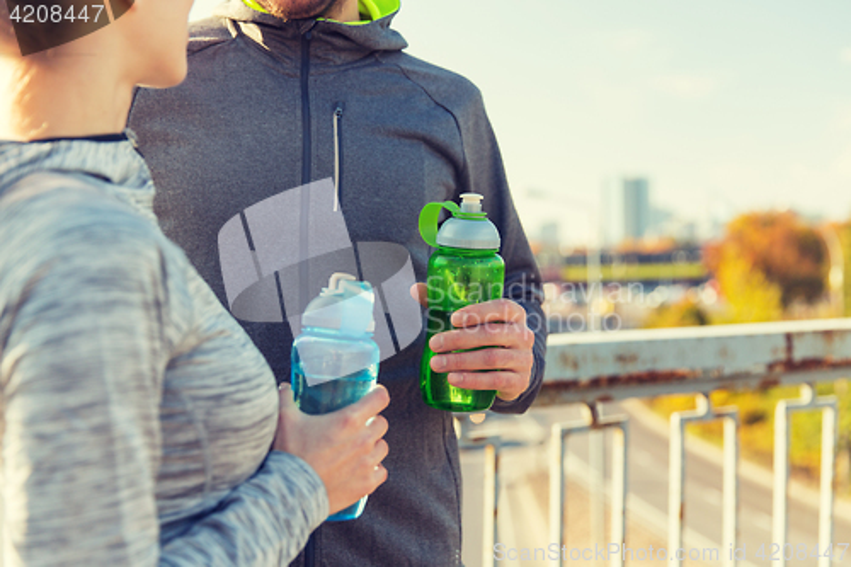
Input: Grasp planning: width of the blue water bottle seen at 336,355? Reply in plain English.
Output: For the blue water bottle seen at 336,355, the width is 8.1 centimeters.
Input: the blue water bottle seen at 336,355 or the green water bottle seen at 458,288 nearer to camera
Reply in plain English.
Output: Out of the blue water bottle seen at 336,355 and the green water bottle seen at 458,288, closest to the camera is the blue water bottle.
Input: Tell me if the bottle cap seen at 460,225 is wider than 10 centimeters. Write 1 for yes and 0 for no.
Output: 0
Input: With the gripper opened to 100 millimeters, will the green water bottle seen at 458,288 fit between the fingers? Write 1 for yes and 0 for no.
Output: 1
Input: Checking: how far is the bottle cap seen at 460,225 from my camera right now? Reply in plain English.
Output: Looking through the camera, the bottle cap seen at 460,225 is about 101.4 centimeters away.
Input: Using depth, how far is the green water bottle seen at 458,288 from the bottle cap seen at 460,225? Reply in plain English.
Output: The vector from the green water bottle seen at 458,288 to the bottle cap seen at 460,225 has a length of 8.1 centimeters.
